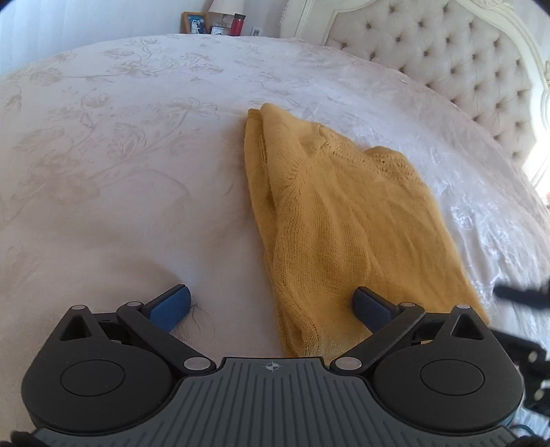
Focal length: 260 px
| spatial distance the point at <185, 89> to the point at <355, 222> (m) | 0.30 |
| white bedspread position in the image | <120, 164> |
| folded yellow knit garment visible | yes |
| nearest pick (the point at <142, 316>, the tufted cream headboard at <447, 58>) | point at <142, 316> |
